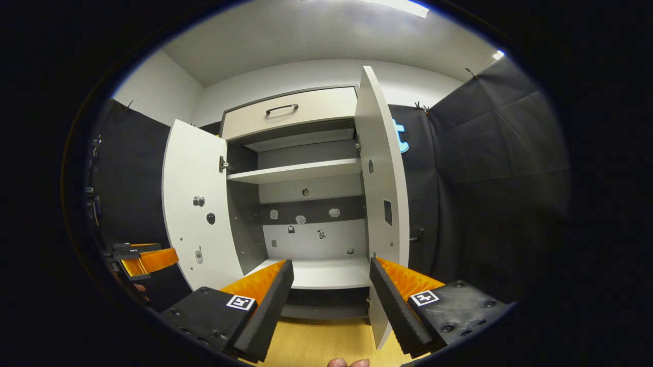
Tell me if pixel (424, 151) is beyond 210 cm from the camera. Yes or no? No.
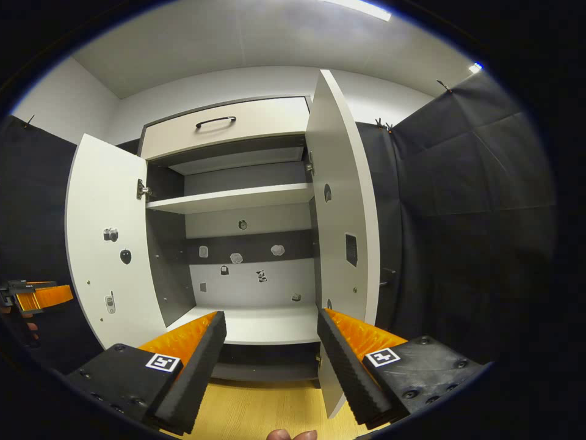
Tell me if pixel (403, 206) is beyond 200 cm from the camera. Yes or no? No.
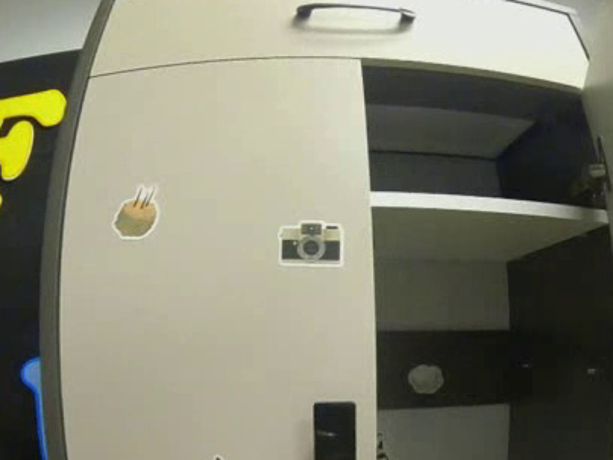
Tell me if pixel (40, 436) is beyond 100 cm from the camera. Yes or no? No.
